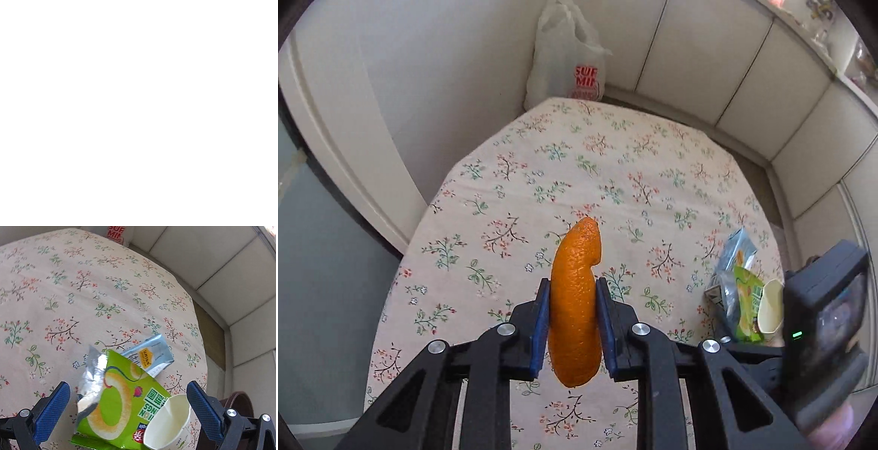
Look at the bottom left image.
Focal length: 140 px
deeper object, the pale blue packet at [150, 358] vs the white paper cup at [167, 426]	the pale blue packet
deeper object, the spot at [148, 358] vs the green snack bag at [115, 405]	the spot at [148, 358]
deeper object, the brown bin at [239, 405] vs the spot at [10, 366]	the brown bin at [239, 405]
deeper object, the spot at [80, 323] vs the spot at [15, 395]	the spot at [80, 323]
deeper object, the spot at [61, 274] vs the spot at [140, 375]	the spot at [61, 274]
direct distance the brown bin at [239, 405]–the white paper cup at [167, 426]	14.4 inches
